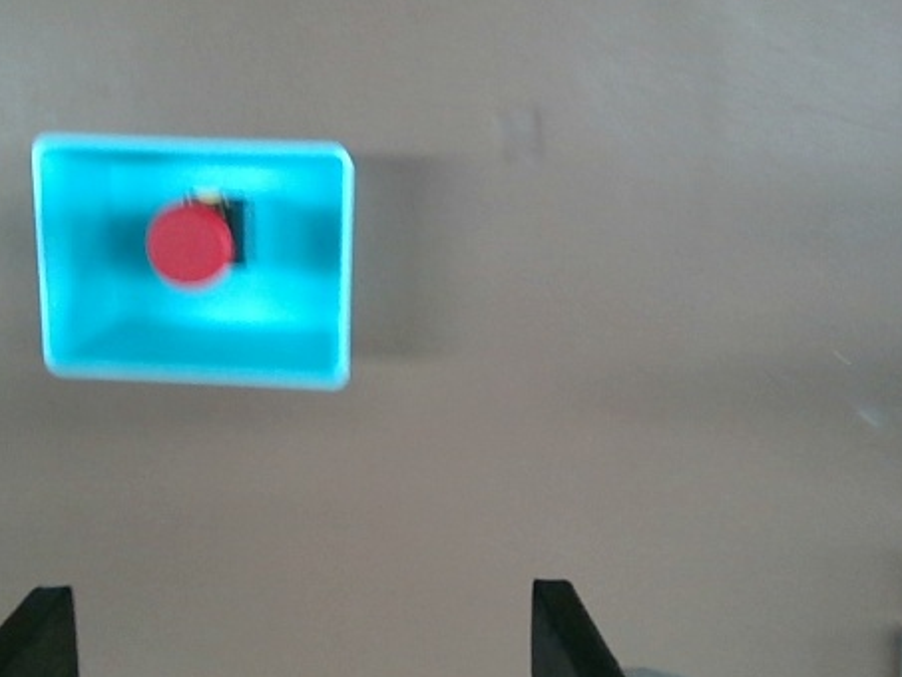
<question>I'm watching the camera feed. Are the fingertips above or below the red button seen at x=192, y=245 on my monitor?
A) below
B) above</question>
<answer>A</answer>
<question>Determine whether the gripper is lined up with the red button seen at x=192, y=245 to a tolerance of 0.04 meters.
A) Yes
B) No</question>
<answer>B</answer>
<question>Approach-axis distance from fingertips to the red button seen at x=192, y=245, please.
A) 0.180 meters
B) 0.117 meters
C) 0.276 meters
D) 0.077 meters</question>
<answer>A</answer>
